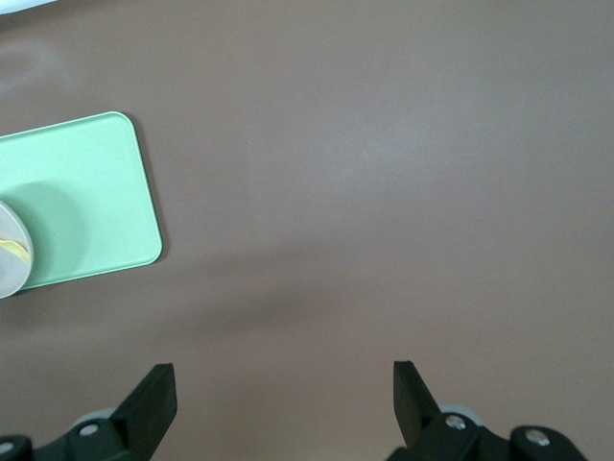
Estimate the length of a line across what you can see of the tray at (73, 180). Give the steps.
Real size ≈ 26.7 cm
Opposite edges: (59, 124), (93, 275)
Apparent size = √((93 - 59)² + (275 - 124)²) = 155 px
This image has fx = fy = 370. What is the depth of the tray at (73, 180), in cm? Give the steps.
Depth = focal length · real size / apparent size = 370 · 26.7 / 155 = 63.7 cm
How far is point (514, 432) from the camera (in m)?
0.098
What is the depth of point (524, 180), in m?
0.609
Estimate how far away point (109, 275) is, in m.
0.662
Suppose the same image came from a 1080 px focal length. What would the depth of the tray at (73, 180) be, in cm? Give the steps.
Depth = focal length · real size / apparent size = 1080 · 26.7 / 155 = 186.0 cm
